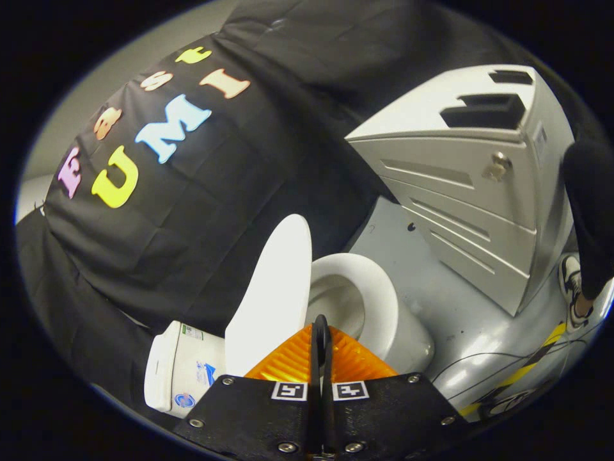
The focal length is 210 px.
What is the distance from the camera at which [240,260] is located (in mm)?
988

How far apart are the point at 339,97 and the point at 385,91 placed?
0.794 ft

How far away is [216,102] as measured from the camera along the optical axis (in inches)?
31.16

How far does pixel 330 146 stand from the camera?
1065 millimetres

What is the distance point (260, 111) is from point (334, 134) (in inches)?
16.51

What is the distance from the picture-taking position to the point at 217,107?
31.49 inches

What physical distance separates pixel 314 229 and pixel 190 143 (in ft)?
2.689

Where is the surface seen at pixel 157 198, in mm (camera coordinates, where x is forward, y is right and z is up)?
(805, -716, 183)

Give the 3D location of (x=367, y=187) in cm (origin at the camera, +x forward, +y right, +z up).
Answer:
(119.6, 35.8, 30.0)

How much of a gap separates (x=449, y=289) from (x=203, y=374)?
0.696m

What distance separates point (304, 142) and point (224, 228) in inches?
24.94

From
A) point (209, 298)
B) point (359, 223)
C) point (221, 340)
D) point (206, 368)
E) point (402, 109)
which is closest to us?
point (402, 109)

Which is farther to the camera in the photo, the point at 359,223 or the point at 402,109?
the point at 359,223

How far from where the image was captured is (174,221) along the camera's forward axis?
85.1cm

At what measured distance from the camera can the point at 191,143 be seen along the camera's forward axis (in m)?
0.808

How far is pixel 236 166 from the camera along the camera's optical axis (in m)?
0.905

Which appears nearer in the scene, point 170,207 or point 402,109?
point 402,109

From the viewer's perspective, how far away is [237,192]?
36.67 inches

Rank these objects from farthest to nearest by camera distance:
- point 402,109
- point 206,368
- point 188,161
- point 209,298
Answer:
point 209,298 > point 188,161 > point 206,368 > point 402,109

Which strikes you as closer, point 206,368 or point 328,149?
point 206,368

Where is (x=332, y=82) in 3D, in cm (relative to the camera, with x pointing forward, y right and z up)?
(67.3, 9.0, 72.9)

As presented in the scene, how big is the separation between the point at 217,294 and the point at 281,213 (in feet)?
1.901

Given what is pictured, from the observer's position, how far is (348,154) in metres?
1.085
